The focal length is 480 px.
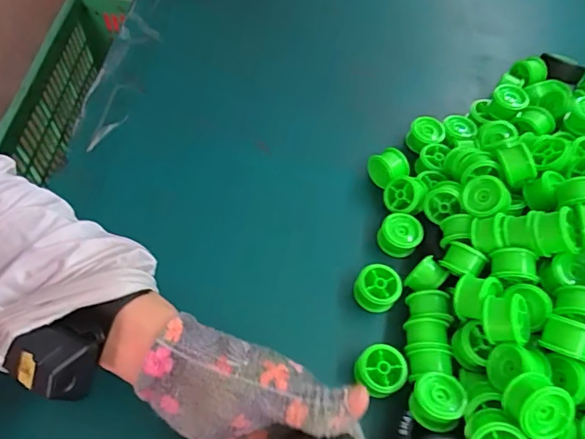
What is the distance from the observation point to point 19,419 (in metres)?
0.331

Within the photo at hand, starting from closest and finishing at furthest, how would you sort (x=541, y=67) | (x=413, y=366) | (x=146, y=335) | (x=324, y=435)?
(x=324, y=435) < (x=146, y=335) < (x=413, y=366) < (x=541, y=67)

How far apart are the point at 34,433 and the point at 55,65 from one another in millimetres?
845

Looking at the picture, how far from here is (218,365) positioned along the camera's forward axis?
0.271 metres

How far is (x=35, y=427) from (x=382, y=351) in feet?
0.822

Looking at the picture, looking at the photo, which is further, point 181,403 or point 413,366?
point 413,366

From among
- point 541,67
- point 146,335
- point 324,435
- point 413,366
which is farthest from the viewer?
point 541,67

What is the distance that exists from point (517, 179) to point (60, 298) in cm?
36.3

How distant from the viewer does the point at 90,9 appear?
1.057 metres

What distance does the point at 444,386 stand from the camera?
324 millimetres

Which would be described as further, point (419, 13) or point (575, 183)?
point (419, 13)

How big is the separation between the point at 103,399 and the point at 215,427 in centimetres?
10.8

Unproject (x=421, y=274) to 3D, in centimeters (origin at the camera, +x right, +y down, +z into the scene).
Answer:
(10.3, 4.4, 38.3)

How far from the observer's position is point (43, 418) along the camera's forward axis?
335mm

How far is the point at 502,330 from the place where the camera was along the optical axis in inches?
12.64

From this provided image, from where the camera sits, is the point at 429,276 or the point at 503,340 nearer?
the point at 503,340

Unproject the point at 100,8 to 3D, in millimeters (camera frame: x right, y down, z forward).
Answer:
(-427, -469, 1059)

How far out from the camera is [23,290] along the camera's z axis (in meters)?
0.314

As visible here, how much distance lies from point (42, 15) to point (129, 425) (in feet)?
6.085

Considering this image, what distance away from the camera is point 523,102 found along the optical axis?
475 millimetres

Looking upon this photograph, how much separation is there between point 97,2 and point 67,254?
3.045 feet

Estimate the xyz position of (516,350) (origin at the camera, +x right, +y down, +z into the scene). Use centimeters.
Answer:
(14.7, 8.6, 31.3)

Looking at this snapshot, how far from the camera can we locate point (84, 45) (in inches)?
42.08
